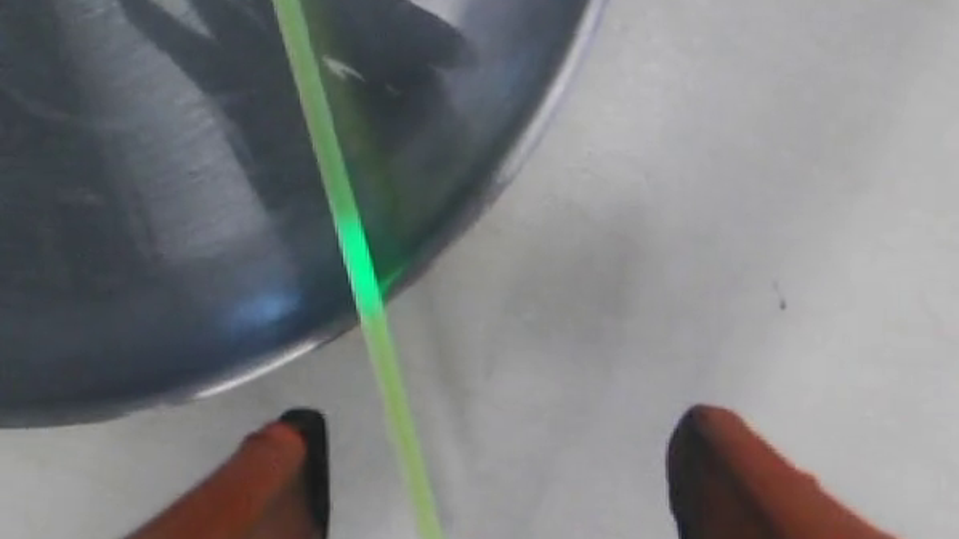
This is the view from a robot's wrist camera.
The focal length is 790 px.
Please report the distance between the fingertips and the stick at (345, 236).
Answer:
67 millimetres.
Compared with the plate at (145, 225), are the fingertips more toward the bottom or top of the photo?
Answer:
Bottom.
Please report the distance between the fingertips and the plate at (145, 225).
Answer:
99 millimetres.
